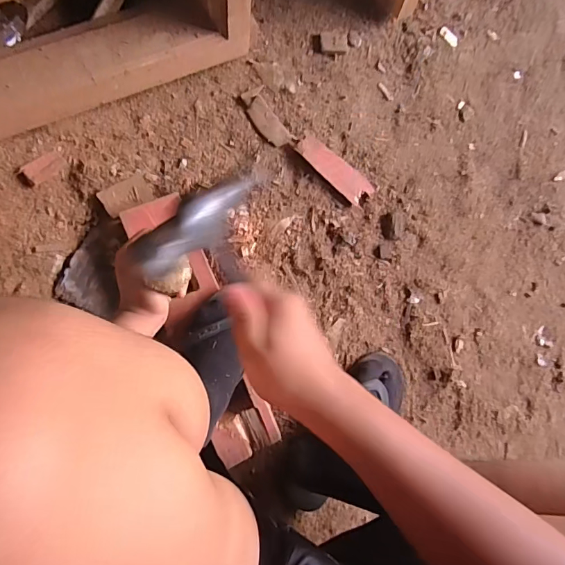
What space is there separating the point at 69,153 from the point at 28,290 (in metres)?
0.227

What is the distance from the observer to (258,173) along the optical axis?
28.29 inches

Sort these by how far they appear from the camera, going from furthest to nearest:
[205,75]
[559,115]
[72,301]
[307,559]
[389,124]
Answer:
[559,115], [389,124], [205,75], [72,301], [307,559]

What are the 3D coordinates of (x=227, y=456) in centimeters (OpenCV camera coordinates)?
(-8.4, 25.9, 62.0)

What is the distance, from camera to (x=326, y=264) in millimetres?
734

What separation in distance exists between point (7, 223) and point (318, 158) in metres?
0.508

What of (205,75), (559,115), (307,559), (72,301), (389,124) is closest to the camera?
(307,559)

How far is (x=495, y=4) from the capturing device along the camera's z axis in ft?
2.822

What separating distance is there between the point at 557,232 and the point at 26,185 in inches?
37.29

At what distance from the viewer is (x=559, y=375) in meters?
0.812

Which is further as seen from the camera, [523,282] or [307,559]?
[523,282]

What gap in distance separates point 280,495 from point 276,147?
0.565 meters

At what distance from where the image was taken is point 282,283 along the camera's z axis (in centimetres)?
72.1

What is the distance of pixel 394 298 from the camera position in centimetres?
76.1

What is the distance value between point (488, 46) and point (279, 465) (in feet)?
2.864

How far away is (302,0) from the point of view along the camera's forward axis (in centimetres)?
75.6

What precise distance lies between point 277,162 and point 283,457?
0.485m

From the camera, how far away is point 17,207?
0.618 m

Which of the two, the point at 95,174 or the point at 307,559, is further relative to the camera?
the point at 95,174

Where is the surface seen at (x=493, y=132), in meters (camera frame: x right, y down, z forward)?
(0.404, -0.290, 0.844)

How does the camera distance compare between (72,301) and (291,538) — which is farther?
(72,301)

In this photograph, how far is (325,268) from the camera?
73.4cm

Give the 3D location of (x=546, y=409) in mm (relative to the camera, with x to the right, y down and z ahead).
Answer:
(474, 230, 798)
